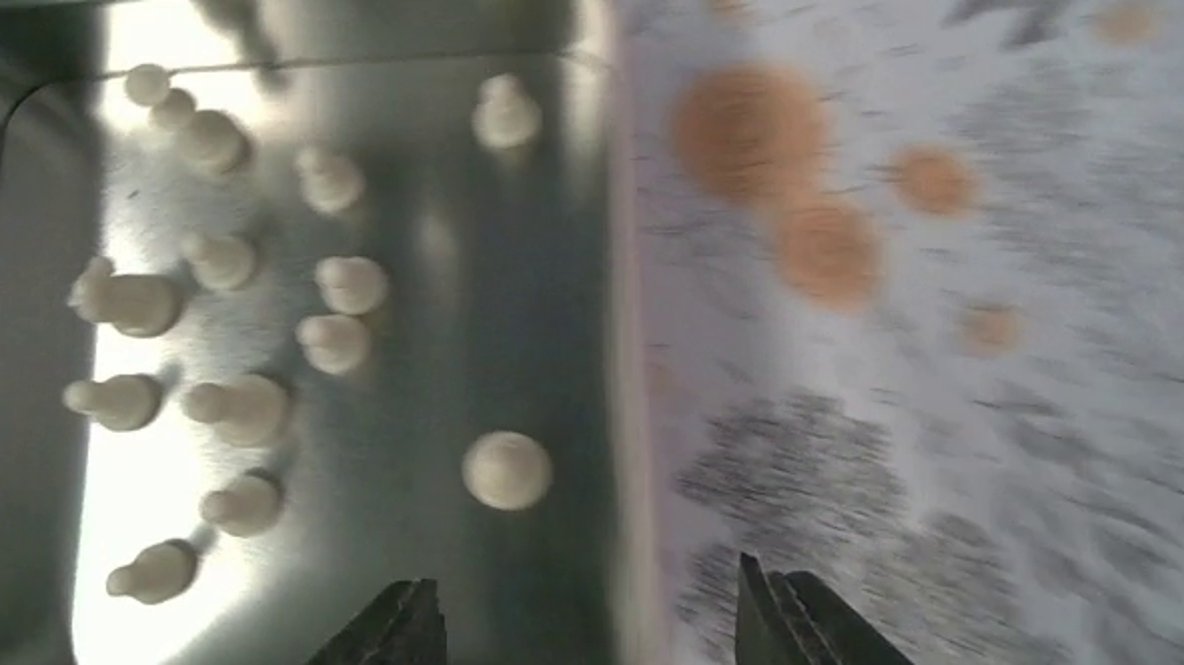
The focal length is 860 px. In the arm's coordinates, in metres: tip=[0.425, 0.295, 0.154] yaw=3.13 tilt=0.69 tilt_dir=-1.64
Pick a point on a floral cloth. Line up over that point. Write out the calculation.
Floral cloth: at (1034, 61)
Spot straight below the gripper: (594, 573)
Offset right in the image ≈ 0.132 m
Offset up in the image ≈ 0.148 m
Image right, in the arm's axes = (cos(yaw), sin(yaw)) = (cos(3.13), sin(3.13)) = (-1.000, 0.012)
Image up, in the arm's axes = (-sin(yaw), cos(yaw)) = (-0.012, -1.000)
Move = offset right · image right + offset up · image up = 0.132 · (-1.000, 0.012) + 0.148 · (-0.012, -1.000) = (-0.134, -0.146) m
Target = tip + move = (0.425, 0.295) + (-0.134, -0.146) = (0.291, 0.149) m
Distance to move = √((-0.134)² + (-0.146)²) = 0.198 m
Lined up before moving (within 0.02 m)? 0.198 ≥ 0.02, so no
